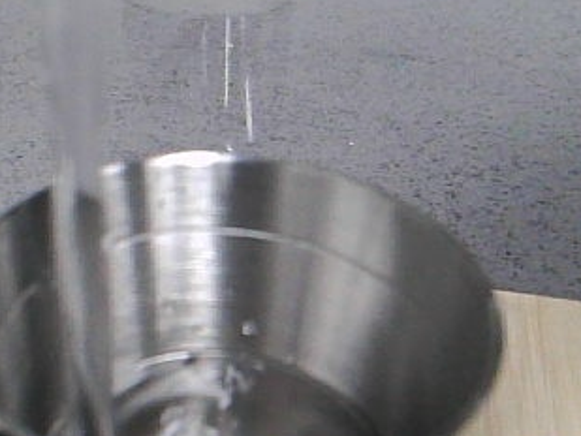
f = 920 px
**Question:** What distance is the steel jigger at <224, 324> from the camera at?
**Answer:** Close to 153 mm.

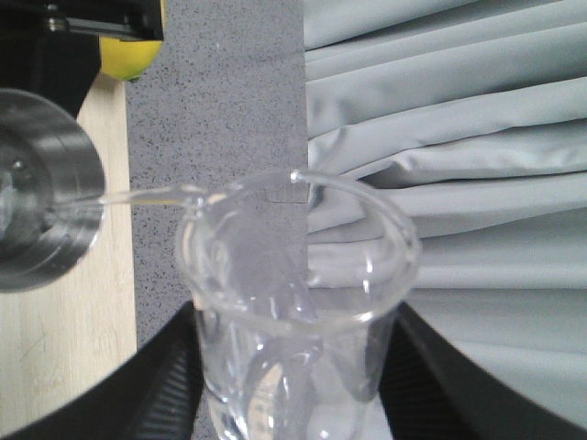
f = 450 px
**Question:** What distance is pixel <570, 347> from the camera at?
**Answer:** Close to 486 mm.

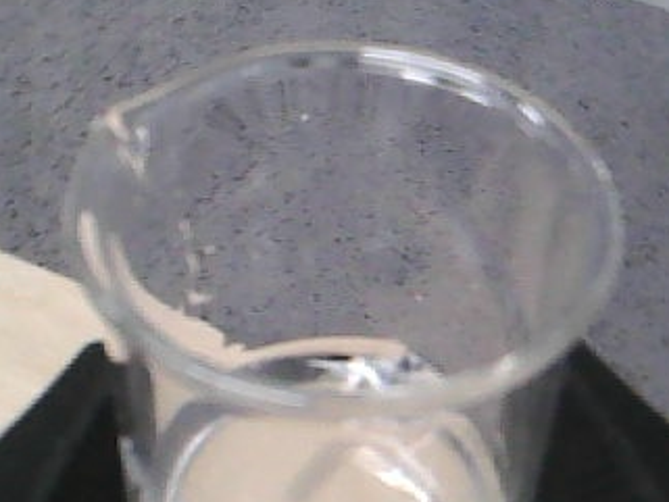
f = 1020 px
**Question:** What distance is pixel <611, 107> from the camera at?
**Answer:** Close to 478 mm.

